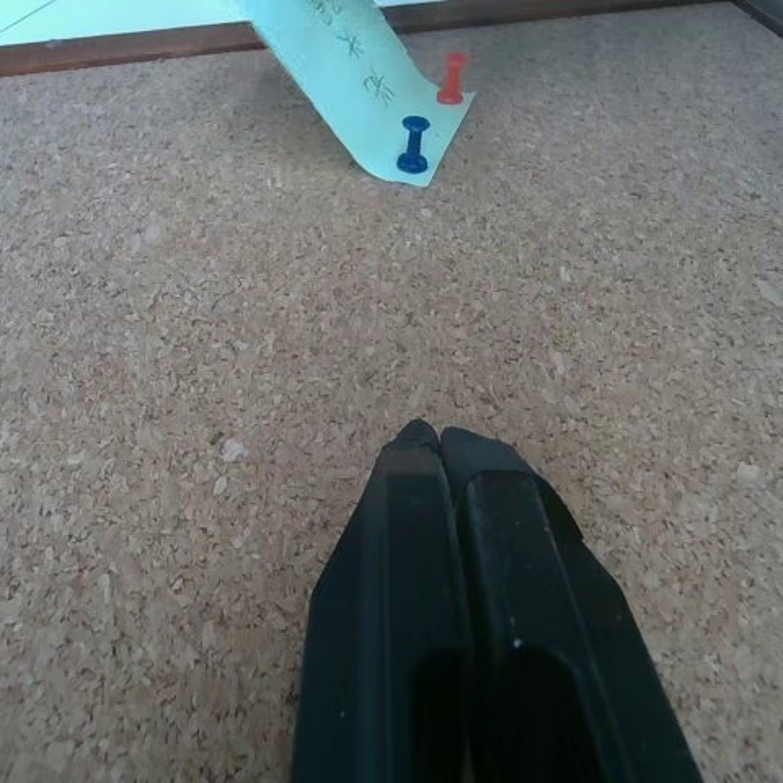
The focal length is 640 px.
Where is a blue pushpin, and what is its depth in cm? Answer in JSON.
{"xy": [413, 147], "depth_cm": 15.6}
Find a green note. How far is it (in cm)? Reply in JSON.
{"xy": [353, 64], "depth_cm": 16.4}
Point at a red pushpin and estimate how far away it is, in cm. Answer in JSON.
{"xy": [452, 74], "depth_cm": 17.6}
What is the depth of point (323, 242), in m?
0.143
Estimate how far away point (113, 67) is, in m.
0.202
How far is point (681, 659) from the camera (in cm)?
8.5
